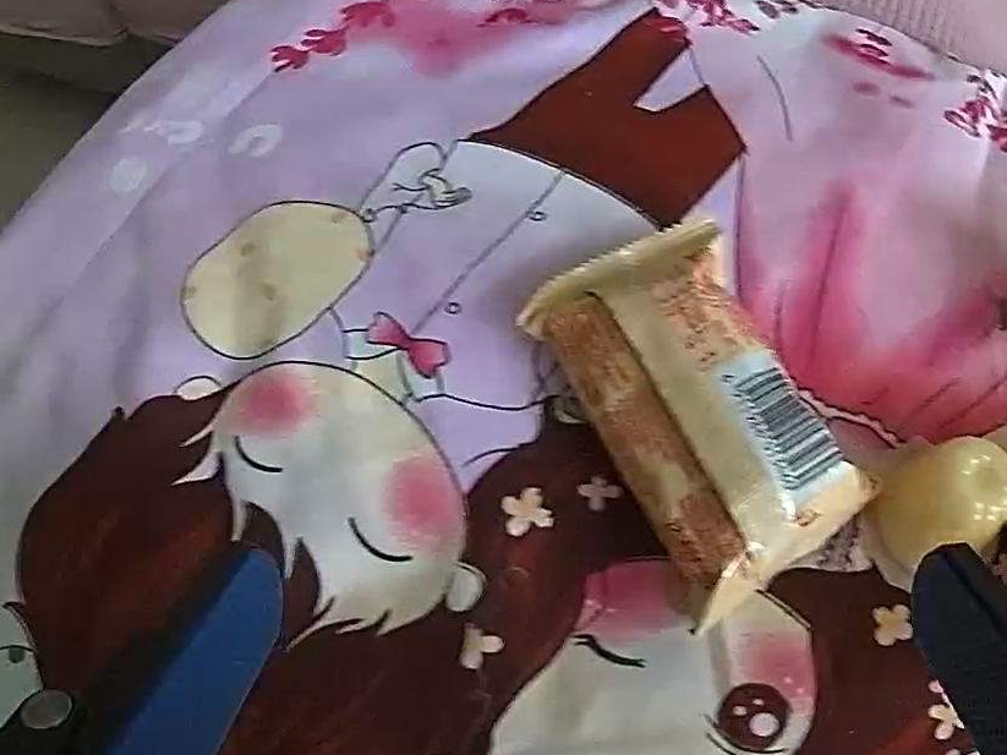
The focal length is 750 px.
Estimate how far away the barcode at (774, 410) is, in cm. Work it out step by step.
True size: about 3.4 cm
Endpoints: (749, 369), (820, 482)
Apparent size = sqrt((820 - 749)^2 + (482 - 369)^2) = 133 px
Distance from the camera = focal length * true size / apparent size = 750 * 3.4 / 133 = 19.2 cm
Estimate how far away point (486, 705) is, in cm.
17.7
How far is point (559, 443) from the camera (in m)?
0.212
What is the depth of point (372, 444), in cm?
20.8
